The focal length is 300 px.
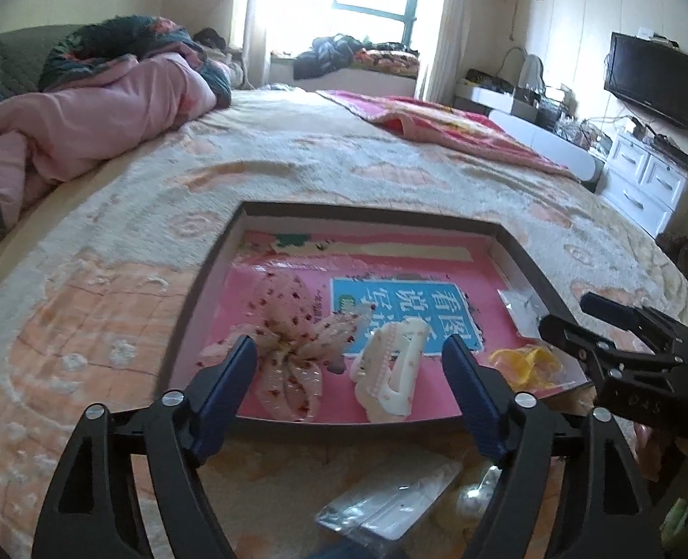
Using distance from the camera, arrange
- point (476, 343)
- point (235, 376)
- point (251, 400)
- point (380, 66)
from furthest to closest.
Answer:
point (380, 66)
point (476, 343)
point (251, 400)
point (235, 376)

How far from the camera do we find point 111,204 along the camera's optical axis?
1.039 feet

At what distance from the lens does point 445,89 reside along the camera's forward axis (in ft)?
7.475

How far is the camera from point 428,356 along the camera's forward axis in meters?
0.206

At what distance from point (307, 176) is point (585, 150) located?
2.034 m

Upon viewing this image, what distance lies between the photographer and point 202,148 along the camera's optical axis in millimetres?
510

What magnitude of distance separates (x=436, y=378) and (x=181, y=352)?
0.550ft

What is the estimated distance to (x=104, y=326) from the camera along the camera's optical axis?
18.3 centimetres

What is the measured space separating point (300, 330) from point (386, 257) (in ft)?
0.470

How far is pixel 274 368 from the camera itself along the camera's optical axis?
158mm

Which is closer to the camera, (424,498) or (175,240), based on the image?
(424,498)

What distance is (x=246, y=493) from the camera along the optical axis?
0.120 meters

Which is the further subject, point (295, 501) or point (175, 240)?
point (175, 240)

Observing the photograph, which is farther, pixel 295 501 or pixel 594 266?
pixel 594 266

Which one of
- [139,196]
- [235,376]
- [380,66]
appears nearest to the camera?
[235,376]

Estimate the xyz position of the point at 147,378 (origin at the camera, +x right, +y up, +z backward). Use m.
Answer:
(-0.133, -0.069, -0.160)

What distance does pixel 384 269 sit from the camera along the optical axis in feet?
0.923

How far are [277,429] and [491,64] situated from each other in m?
3.391

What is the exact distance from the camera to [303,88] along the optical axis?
2196 mm

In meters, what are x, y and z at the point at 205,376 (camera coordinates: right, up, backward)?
(-0.044, -0.032, -0.085)

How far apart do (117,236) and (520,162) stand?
38.72 inches

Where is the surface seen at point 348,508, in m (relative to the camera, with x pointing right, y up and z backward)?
(0.002, -0.102, -0.102)

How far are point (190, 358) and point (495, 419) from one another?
0.554ft
